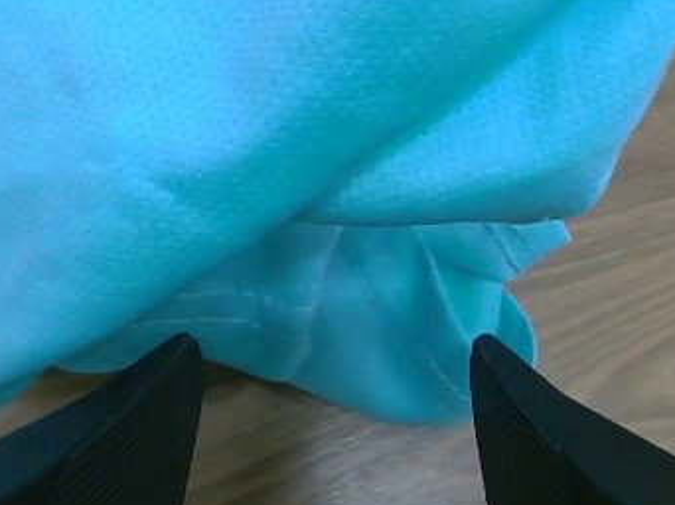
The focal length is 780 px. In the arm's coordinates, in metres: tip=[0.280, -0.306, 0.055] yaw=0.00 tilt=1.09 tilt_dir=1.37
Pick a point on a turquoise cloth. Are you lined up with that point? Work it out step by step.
Turquoise cloth: pixel (251, 62)
Going straight down, the gripper lands at: (299, 360)
Offset right in the image ≈ -0.028 m
Offset up in the image ≈ 0.033 m
Image right, in the arm's axes = (cos(yaw), sin(yaw)) = (cos(0.00), sin(0.00)) = (1.000, 0.000)
Image up, in the arm's axes = (-sin(yaw), cos(yaw)) = (0.000, 1.000)
Move = offset right × image right + offset up × image up = -0.028 × (1.000, 0.000) + 0.033 × (0.000, 1.000) = (-0.028, 0.033) m
New position = tip + move = (0.280, -0.306) + (-0.028, 0.033) = (0.252, -0.273) m
Distance to move = √((-0.028)² + 0.033²) = 0.043 m
Lined up (within 0.02 m)? 0.043 ≥ 0.02, so no
